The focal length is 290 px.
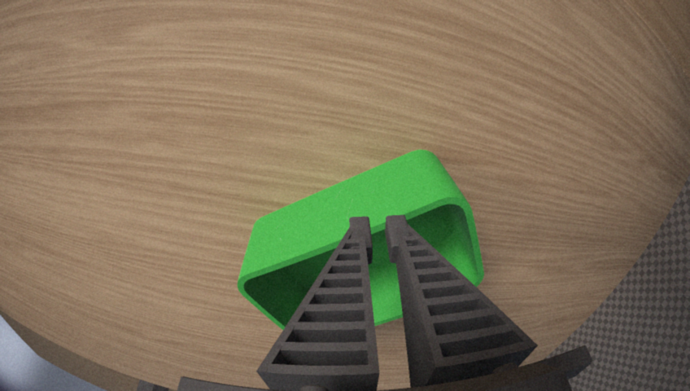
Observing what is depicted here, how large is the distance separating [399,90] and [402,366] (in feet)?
1.057

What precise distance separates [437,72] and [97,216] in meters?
0.259

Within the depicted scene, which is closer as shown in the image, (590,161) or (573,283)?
(590,161)

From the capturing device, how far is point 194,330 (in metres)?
0.259

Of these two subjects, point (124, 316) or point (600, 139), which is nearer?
point (600, 139)

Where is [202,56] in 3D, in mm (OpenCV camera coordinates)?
(-72, -70, 125)

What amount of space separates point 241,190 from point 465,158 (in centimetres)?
13.6

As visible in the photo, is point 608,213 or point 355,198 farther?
point 608,213

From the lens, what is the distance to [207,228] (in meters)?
0.185

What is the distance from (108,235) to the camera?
0.607 ft

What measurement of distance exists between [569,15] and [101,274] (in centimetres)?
42.6

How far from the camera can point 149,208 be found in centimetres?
17.4

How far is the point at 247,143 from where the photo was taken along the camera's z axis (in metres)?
0.154

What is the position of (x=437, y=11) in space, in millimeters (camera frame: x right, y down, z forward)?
(45, -90, 120)

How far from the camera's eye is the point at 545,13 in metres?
0.116

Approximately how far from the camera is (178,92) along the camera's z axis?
0.134 meters

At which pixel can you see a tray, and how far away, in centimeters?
[328,222], 14.4 centimeters

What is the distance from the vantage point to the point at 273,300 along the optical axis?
0.171m
